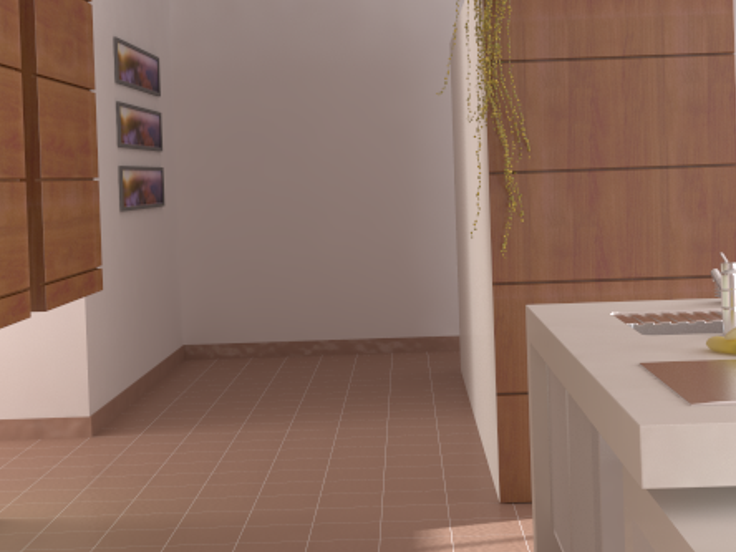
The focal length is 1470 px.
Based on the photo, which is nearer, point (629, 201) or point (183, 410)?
point (629, 201)

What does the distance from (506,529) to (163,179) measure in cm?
495

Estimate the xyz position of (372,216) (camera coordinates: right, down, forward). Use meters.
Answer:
(0.03, -0.41, 10.02)

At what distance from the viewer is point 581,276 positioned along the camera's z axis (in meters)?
5.30

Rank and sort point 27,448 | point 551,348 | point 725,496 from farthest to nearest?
point 27,448 → point 551,348 → point 725,496

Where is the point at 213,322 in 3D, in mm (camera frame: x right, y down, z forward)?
(-1060, 314, 10104)

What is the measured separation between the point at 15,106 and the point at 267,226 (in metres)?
5.57

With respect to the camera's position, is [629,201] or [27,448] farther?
[27,448]

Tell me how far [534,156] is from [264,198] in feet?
16.2

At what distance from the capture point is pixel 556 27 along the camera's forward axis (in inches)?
206

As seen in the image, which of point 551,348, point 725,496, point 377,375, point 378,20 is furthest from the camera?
point 378,20

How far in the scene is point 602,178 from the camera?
5.28m

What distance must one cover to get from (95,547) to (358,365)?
15.0ft

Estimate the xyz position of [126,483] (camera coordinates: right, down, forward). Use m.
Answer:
(-0.97, 0.83, 6.00)

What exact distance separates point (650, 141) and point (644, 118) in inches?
3.4

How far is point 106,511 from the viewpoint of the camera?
550 centimetres

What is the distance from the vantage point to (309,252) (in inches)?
396

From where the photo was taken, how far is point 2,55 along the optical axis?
436 centimetres

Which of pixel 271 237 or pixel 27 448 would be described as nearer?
pixel 27 448

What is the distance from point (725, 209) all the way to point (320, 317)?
16.7 ft

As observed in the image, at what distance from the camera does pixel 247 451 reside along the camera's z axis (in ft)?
21.6

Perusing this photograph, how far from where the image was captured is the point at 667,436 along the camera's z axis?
230 centimetres

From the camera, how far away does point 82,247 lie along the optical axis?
5368mm
